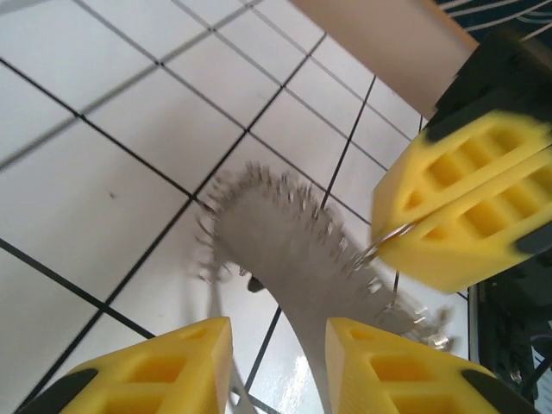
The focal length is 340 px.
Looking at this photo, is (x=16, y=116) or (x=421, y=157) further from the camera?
(x=16, y=116)

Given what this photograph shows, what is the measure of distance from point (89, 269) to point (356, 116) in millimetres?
361

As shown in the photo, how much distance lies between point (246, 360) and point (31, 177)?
179 mm

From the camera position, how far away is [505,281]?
1.192 ft

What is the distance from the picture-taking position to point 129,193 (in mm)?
239

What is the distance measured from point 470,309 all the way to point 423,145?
1.076 feet

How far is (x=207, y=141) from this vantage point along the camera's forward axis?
29.7 centimetres

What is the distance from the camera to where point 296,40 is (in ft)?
1.524

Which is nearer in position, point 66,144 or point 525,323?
point 66,144

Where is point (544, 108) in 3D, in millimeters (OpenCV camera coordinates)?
(97, -36, 121)

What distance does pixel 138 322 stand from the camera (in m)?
0.202

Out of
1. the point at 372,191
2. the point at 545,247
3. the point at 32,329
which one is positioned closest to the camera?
the point at 545,247

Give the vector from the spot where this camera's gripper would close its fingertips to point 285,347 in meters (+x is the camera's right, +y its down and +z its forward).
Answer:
(0.006, 0.063, 0.147)

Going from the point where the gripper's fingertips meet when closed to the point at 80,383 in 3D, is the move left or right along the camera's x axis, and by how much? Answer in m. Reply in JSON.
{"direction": "left", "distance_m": 0.036}

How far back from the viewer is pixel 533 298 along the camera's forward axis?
1.125ft

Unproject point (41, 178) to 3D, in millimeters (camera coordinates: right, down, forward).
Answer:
(-147, -20, 214)

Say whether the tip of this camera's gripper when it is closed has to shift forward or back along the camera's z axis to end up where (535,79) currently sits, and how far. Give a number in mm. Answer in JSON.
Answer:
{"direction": "forward", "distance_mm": 31}

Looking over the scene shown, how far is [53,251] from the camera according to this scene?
0.648 feet

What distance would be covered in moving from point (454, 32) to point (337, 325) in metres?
0.577

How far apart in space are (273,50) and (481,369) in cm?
42.6

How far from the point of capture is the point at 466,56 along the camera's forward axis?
523mm

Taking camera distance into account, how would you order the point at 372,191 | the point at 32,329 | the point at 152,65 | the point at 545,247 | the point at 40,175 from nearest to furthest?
the point at 545,247 → the point at 32,329 → the point at 40,175 → the point at 152,65 → the point at 372,191

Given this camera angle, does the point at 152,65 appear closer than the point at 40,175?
No

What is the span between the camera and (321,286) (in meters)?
0.125

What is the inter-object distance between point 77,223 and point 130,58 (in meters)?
0.168

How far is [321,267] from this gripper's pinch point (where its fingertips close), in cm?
3.9

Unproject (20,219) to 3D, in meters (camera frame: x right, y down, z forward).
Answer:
(-0.148, 0.006, 0.197)
